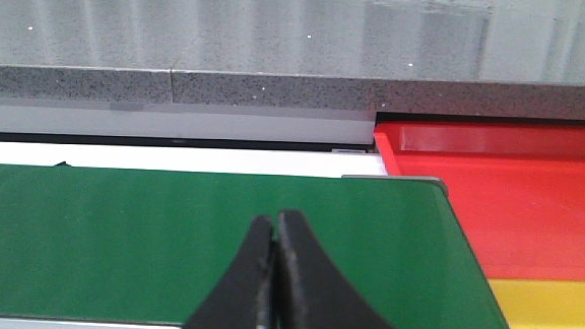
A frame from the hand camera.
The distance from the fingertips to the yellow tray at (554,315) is 31 cm.
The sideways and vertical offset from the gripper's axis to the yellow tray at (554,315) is 18 cm right and 17 cm down.
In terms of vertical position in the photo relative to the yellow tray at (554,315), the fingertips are further up.
